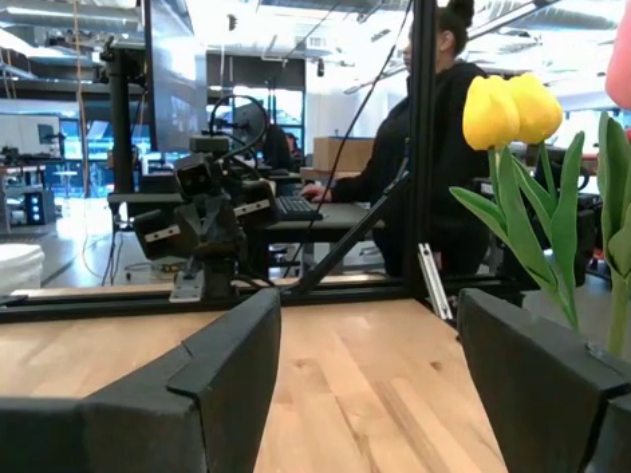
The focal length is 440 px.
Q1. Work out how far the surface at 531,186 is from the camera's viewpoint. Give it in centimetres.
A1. Roughly 28.9 cm.

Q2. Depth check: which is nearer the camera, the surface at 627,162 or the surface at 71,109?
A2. The surface at 627,162.

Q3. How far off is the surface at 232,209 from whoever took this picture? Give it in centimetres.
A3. Roughly 59.6 cm.

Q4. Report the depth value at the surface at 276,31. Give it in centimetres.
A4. Roughly 512.0 cm.

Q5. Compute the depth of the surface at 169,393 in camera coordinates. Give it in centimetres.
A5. Roughly 6.0 cm.

